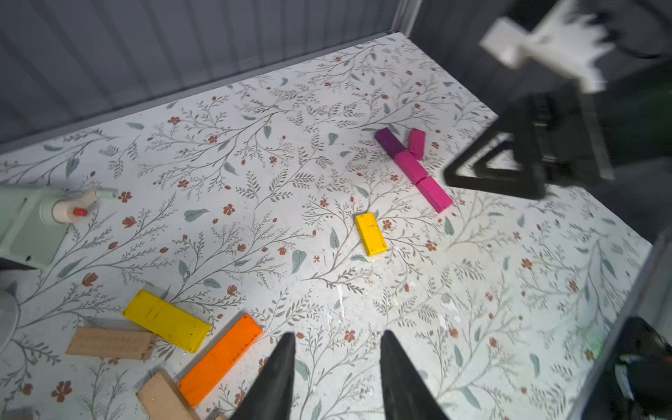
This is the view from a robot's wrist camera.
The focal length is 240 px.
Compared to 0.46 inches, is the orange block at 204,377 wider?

yes

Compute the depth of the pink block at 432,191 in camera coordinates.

15.7 inches

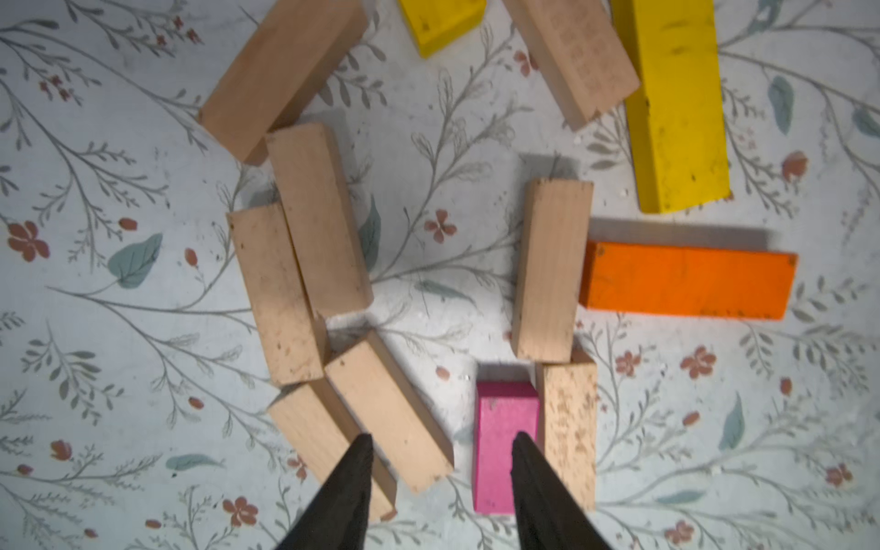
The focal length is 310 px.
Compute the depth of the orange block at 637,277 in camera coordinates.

5.2 inches

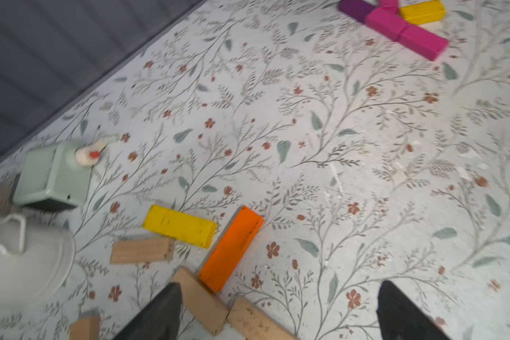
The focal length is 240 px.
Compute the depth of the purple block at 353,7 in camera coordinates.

15.1 inches

